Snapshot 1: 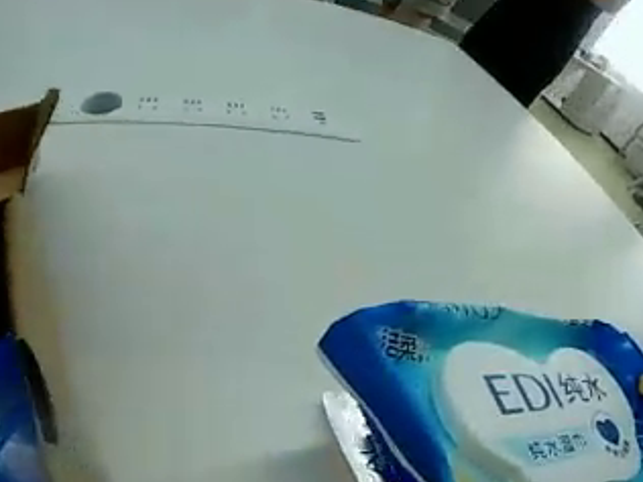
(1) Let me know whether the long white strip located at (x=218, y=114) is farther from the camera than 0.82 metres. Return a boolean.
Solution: False
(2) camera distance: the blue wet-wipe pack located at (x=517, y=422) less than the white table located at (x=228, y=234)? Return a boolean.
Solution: True
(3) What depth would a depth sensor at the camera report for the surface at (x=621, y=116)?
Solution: Approximately 3.345 metres.
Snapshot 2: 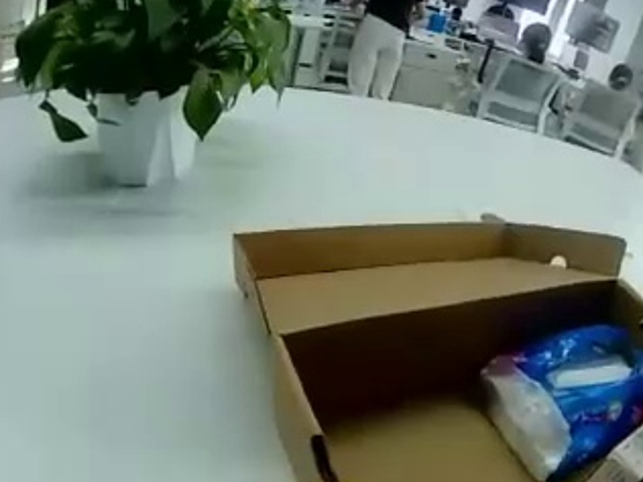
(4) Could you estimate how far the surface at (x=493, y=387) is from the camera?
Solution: Approximately 0.275 metres.
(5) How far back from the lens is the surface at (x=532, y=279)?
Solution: Approximately 0.306 metres.
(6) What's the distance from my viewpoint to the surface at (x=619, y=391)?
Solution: Approximately 0.228 metres.
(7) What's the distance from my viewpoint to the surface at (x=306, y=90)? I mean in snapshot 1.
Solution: Approximately 0.461 metres.
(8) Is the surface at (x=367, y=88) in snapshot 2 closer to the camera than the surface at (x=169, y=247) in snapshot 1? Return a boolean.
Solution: False
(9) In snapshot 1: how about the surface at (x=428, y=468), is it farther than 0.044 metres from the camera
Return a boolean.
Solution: True
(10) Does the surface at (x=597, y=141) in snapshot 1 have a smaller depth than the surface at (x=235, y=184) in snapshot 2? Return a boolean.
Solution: False
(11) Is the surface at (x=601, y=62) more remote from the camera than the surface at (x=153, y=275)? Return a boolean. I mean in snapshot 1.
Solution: True
